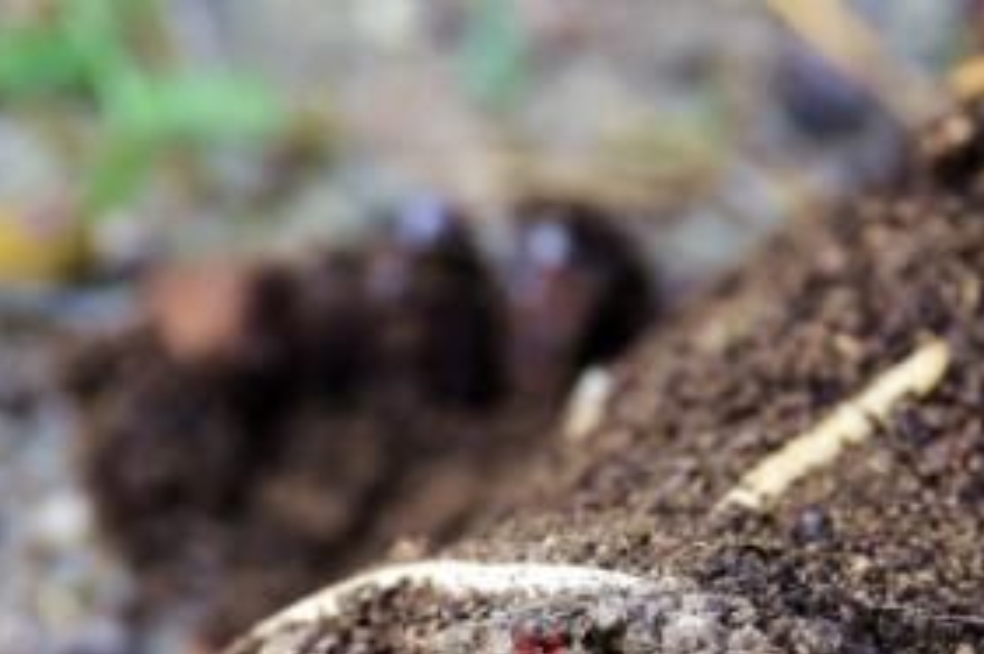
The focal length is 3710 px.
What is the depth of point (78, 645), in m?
0.378
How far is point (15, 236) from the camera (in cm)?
41.4
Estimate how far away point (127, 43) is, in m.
0.443
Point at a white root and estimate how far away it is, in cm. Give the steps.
Position in the image: (453, 582)
Endpoints: (232, 645), (663, 582)
Size in the image = √((663 - 232)² + (645 - 582)²) = 436 px
True size ≈ 3.3 cm
Depth = focal length × true size / size in the image = 3710 × 3.3 / 436 = 28.1 cm
